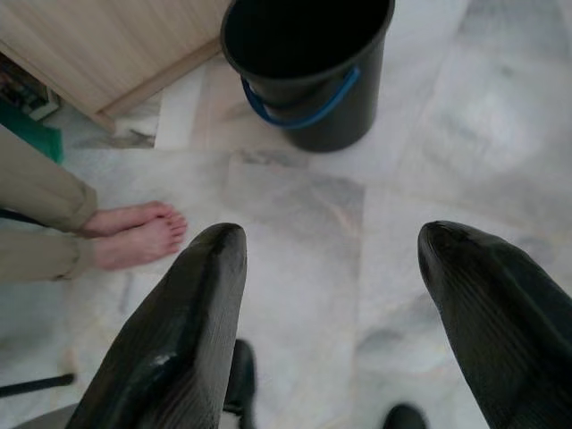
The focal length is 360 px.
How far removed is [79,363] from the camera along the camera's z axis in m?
0.83

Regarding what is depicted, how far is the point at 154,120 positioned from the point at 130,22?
0.23m

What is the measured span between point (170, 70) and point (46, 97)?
1.425 ft

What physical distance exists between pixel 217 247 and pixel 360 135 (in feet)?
2.40

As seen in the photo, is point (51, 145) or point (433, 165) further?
point (51, 145)

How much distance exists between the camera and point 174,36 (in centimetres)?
90.2

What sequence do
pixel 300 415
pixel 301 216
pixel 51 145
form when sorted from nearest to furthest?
1. pixel 300 415
2. pixel 301 216
3. pixel 51 145

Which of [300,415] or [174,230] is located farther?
[174,230]

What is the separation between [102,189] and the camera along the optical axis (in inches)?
37.08

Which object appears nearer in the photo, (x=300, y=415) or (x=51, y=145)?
(x=300, y=415)

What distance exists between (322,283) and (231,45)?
0.47m

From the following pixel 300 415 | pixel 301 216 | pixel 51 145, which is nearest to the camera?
pixel 300 415

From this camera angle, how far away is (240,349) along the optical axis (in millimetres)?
701

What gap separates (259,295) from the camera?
741mm

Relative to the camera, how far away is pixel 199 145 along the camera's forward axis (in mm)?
893

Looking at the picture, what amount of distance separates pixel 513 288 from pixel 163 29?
97.6 cm

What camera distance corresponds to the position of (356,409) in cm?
63.0

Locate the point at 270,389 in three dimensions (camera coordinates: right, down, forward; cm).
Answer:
(-2.5, 33.6, 67.7)

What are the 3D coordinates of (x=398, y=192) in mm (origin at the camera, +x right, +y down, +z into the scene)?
(229, -33, 729)

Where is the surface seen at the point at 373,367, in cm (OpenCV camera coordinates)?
(15.8, 28.1, 64.3)

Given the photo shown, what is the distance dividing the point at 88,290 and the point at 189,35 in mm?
678

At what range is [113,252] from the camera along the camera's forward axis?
2.608 ft

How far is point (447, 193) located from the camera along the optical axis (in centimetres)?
70.5
